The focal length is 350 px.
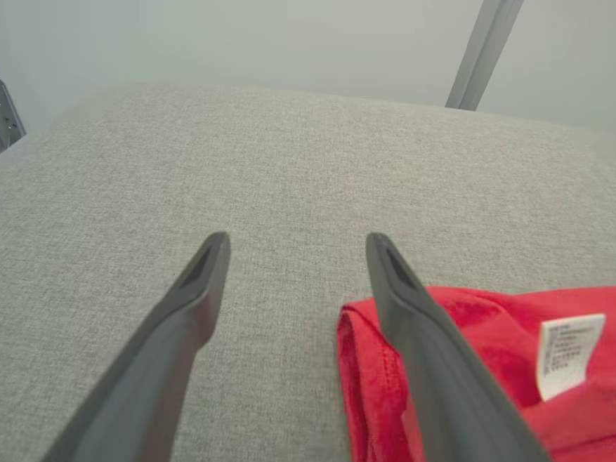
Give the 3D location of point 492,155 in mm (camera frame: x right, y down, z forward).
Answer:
(171, -71, 323)

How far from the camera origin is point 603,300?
192mm

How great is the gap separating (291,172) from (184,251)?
0.109 meters

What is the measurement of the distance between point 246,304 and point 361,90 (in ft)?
2.119

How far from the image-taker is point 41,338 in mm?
156

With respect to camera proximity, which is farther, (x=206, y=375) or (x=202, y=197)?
(x=202, y=197)

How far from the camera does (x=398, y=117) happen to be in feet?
1.233

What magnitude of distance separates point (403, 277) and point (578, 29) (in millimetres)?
836

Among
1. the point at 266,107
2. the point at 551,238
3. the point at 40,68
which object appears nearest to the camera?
the point at 551,238

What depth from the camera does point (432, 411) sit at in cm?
6.6

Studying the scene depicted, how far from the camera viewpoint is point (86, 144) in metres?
0.285

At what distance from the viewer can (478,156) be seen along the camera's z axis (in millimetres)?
318

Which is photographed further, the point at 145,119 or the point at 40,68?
the point at 40,68

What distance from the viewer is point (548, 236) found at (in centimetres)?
24.3

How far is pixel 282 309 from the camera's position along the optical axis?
0.181m

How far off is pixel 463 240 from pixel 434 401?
7.33 inches

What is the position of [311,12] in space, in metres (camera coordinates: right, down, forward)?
(0.007, -0.403, 0.617)

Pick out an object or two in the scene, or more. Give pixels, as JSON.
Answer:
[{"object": "label", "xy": [569, 355]}]
